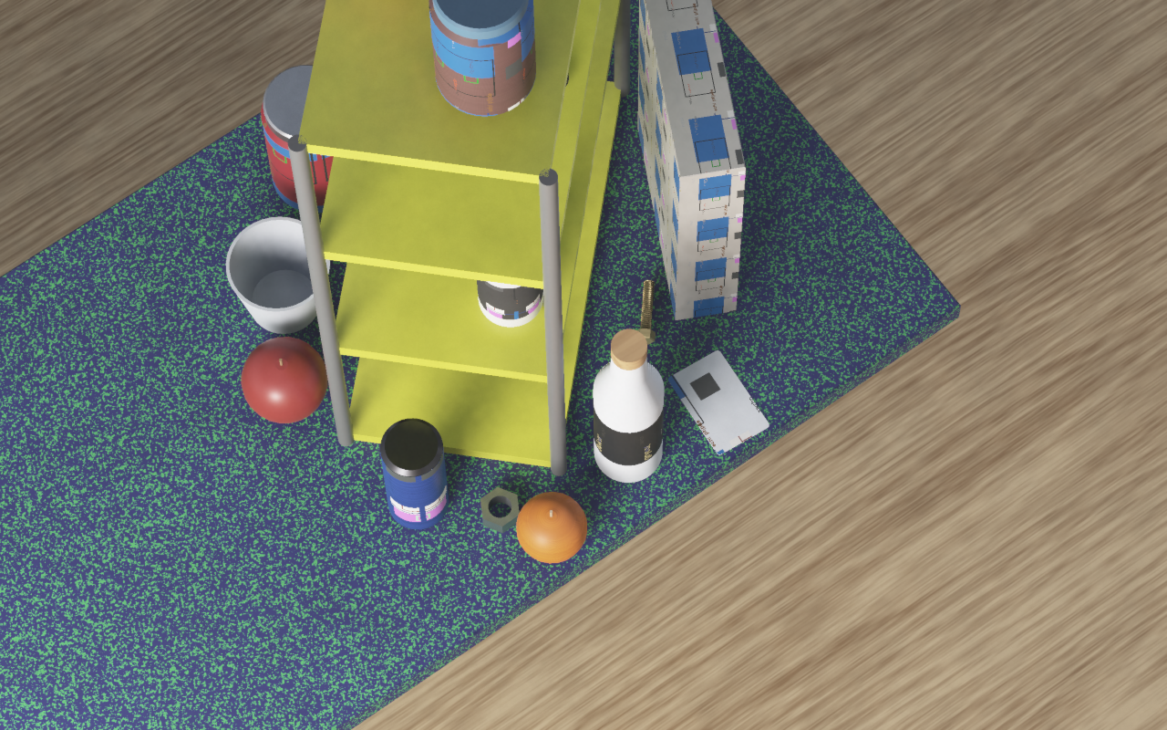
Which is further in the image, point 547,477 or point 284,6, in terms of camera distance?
point 284,6

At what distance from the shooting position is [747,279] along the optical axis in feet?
11.66

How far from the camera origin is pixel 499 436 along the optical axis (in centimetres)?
348.0

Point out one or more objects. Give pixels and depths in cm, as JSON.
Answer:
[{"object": "bottle", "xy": [628, 411], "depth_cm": 334.0}, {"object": "box", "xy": [691, 154], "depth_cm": 327.9}]

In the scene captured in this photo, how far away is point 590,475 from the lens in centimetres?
348.0

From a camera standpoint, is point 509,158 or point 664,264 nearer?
point 509,158

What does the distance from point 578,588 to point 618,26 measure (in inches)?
34.19

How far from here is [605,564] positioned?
13.777 feet

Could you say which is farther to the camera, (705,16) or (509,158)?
(705,16)

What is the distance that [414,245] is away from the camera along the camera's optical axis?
10.286ft

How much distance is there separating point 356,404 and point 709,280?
329 millimetres

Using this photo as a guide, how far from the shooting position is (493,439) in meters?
3.48

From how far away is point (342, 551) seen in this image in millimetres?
3454

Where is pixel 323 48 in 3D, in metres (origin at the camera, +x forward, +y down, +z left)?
(2.991, -0.237, 0.195)

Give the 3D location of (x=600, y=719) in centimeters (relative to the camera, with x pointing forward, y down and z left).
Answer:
(413.2, 36.7, -1.7)

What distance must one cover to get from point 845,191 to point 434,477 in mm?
494

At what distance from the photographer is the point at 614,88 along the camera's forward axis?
361.4cm

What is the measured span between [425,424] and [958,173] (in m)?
1.19
